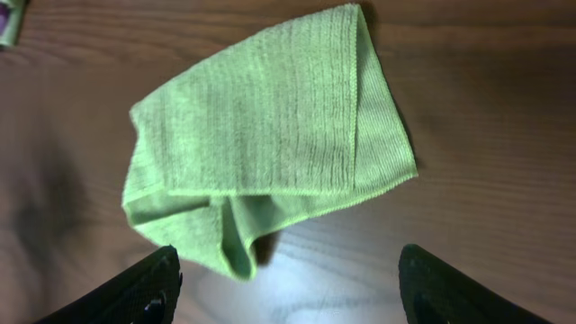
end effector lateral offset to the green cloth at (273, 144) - 11 mm to the left.
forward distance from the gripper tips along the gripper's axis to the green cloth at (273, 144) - 157 mm.
